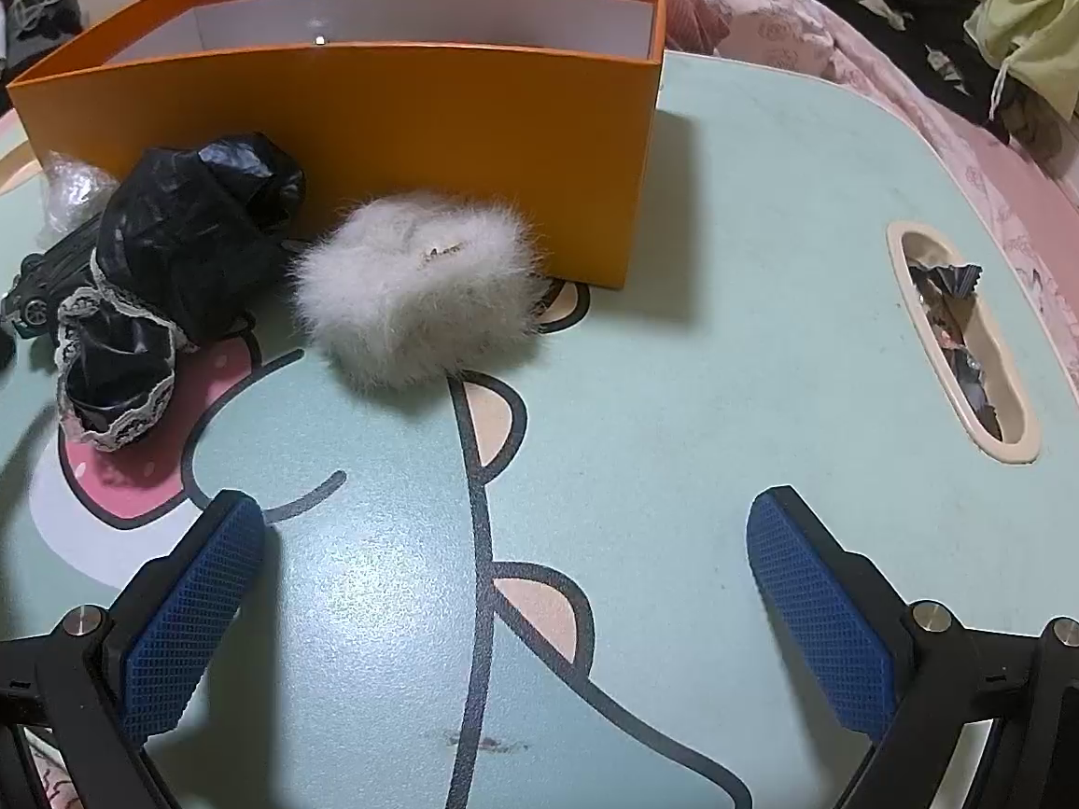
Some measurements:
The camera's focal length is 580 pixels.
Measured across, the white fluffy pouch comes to 2.2in.
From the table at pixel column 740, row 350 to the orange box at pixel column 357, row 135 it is 4.3in.
